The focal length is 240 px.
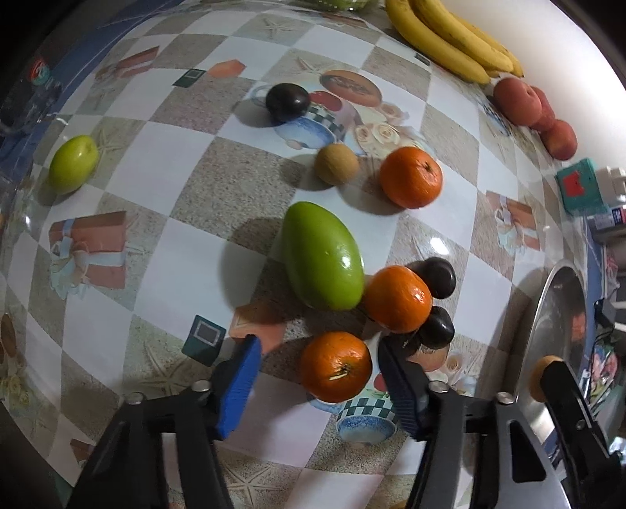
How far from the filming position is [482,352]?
6.13 inches

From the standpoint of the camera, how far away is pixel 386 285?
11.2 centimetres

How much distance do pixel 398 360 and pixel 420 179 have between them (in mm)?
95

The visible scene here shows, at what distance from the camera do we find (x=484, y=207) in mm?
165

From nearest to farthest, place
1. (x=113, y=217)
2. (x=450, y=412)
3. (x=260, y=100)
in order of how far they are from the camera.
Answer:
(x=450, y=412) → (x=113, y=217) → (x=260, y=100)

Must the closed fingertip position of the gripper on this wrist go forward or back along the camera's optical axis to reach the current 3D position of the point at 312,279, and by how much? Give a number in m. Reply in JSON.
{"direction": "back", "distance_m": 0.027}

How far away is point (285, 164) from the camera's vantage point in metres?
0.14

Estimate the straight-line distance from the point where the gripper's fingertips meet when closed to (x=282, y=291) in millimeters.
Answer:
32

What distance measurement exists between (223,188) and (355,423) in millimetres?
165

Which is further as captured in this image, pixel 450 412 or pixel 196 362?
pixel 196 362

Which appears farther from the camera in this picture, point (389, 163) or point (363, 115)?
point (363, 115)

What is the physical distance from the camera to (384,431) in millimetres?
134

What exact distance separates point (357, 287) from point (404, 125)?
0.14 meters

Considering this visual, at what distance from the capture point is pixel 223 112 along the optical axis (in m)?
0.13

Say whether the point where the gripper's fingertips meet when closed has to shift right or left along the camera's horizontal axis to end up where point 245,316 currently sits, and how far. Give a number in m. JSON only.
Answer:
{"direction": "left", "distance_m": 0.039}

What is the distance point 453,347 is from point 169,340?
18.8cm

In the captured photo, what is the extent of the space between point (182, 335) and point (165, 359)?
0.065 feet

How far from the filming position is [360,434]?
5.16 inches

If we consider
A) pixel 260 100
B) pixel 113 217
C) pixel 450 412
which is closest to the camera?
pixel 450 412

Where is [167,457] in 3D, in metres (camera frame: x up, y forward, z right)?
(-0.127, 0.107, -0.104)

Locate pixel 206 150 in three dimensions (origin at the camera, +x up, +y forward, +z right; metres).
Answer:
(0.080, 0.127, -0.071)

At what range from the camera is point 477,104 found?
17.9 centimetres

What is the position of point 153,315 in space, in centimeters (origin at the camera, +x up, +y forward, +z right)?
(-2.3, 11.5, -9.5)

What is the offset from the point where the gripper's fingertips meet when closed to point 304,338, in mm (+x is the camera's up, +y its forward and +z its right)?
(0, 0, -7)

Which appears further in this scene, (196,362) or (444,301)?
(444,301)

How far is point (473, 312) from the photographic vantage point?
0.510 ft

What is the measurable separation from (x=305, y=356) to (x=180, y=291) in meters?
0.08
